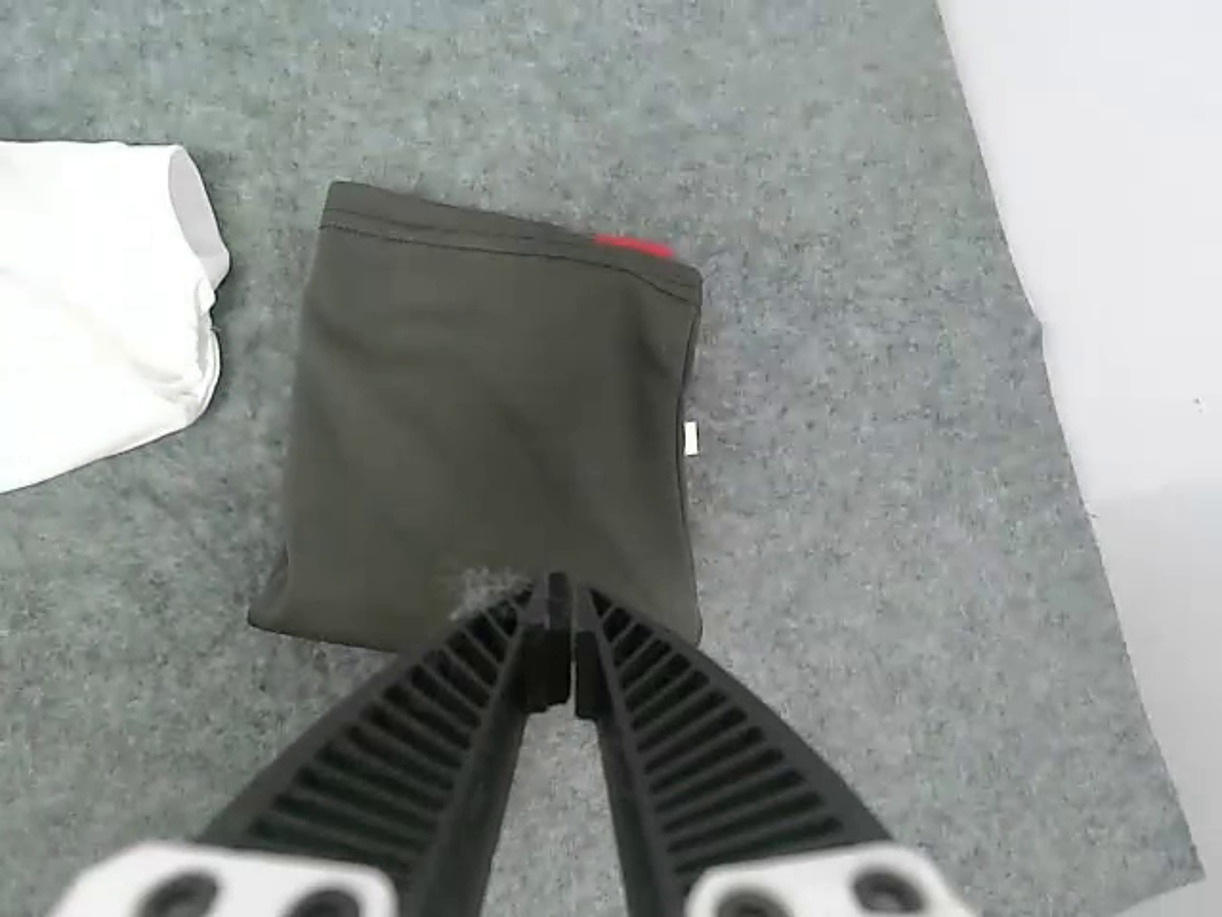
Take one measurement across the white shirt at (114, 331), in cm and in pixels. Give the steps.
True size ≈ 11.9 cm
Opposite edges: (114, 142), (114, 453)
Size in the image = 453 − 142 = 311 px
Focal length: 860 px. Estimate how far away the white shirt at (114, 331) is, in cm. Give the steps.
Depth = focal length × true size ÷ size in the image = 860 × 11.9 ÷ 311 = 32.9 cm
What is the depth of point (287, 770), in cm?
8.4
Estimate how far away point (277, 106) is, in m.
0.350
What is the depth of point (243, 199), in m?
0.338
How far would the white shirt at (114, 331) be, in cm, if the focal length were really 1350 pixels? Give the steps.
Depth = focal length × true size ÷ size in the image = 1350 × 11.9 ÷ 311 = 51.7 cm
